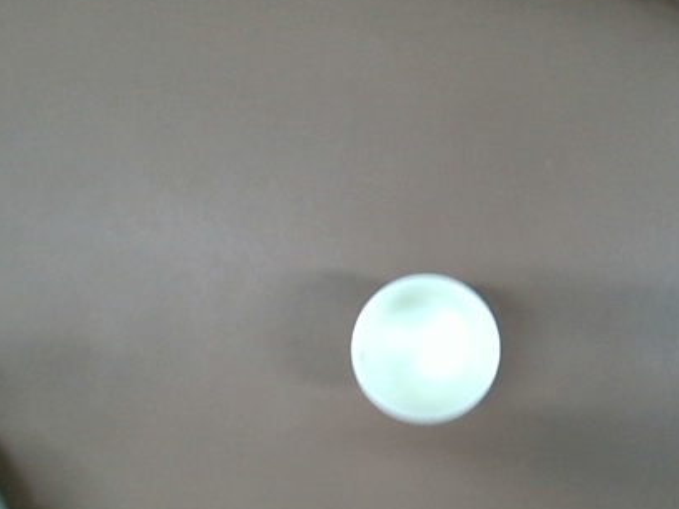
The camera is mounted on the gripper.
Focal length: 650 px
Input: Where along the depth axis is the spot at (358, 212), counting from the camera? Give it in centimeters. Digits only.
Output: 42.5
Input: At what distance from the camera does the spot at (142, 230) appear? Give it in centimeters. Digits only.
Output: 43.2
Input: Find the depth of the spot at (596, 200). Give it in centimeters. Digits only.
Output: 41.7
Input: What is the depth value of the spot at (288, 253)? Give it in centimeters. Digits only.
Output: 42.6
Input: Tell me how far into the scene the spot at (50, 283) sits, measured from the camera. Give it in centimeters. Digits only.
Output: 43.4
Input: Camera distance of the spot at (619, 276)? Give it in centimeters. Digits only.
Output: 41.4
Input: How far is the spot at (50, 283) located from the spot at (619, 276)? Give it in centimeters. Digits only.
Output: 37.5
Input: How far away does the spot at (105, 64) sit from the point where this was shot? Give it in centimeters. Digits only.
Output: 43.9
